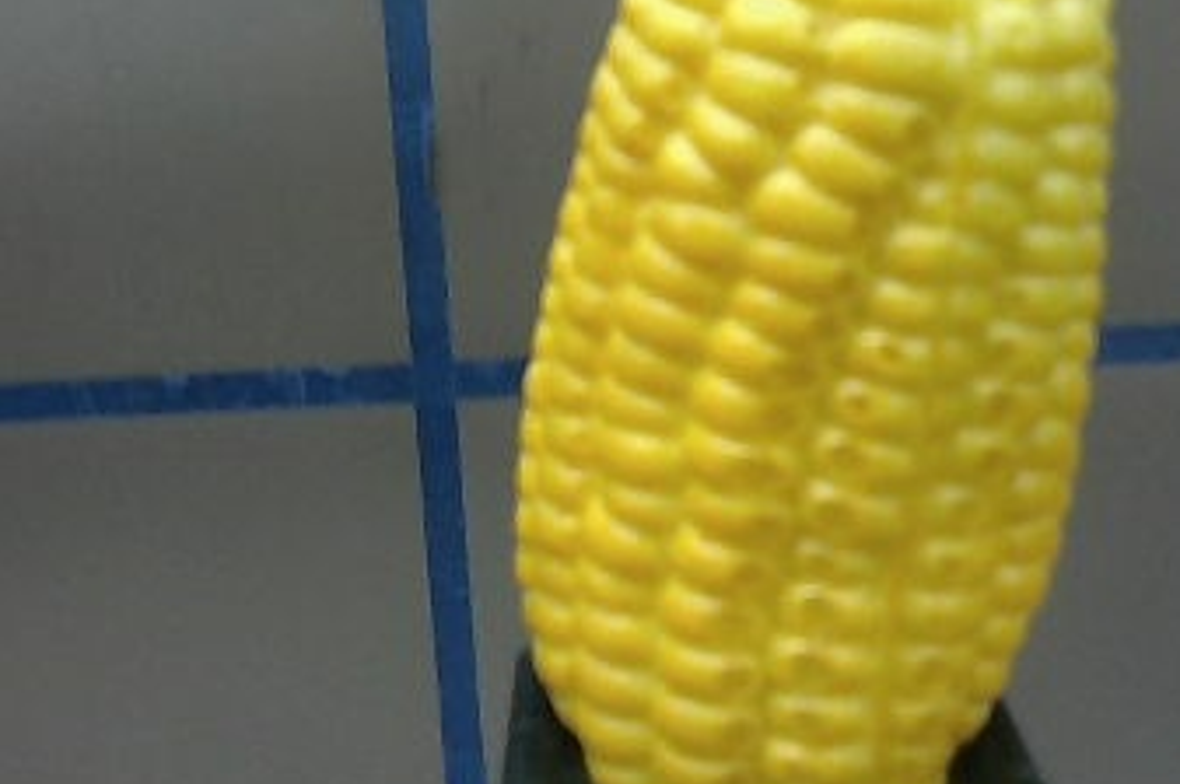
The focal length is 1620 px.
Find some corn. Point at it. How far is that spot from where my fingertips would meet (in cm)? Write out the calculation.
Where the fingertips would meet: at (744, 744), depth ≈ 16.0 cm
Corn: at (807, 386), depth ≈ 11.5 cm
Ahead = object depth − fingertip depth = 11.5 − 16.0 = -4.5 cm
Right of the fingertips ≈ 0.1 cm
Down from the fingertips ≈ -4.2 cm
Straight-line distance = √(ahead² + right² + down²) = √((-4.5)² + 0.1² + (-4.2)²) = 6.2 cm
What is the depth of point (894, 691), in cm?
12.1
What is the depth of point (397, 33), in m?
0.36
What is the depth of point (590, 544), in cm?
12.3
